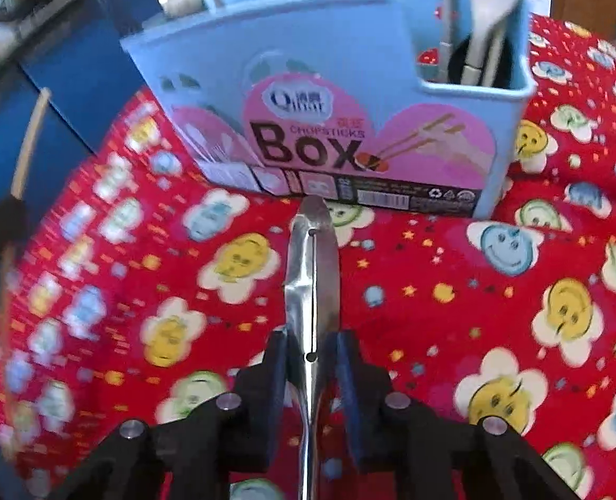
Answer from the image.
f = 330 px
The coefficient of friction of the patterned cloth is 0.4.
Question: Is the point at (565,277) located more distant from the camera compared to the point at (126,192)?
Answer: No.

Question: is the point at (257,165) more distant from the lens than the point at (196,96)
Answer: Yes.

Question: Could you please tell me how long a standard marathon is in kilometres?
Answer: About 42.2 kilometres.

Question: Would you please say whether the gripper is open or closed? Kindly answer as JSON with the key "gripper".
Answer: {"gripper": "closed"}

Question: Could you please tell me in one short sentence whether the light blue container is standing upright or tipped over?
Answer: The light blue container is standing upright.

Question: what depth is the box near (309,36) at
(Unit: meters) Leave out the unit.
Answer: 0.094

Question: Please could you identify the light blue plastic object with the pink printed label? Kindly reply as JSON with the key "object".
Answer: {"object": "chopsticks box"}

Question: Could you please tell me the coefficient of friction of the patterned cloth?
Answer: It is 0.4.

